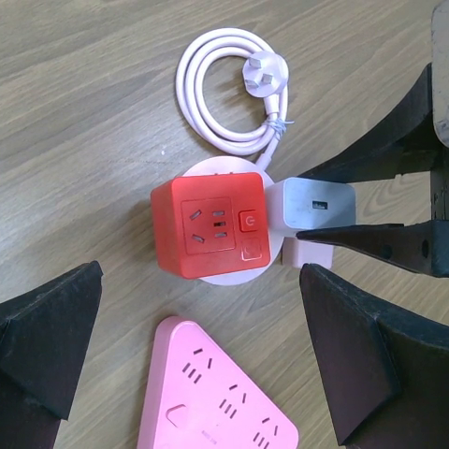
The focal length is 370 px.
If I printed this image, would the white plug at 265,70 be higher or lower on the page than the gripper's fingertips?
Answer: In the image, the white plug at 265,70 appears higher than the gripper's fingertips.
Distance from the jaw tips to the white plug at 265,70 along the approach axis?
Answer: 0.20m along the approach axis.
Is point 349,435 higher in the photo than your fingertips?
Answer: No.
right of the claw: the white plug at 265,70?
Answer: yes
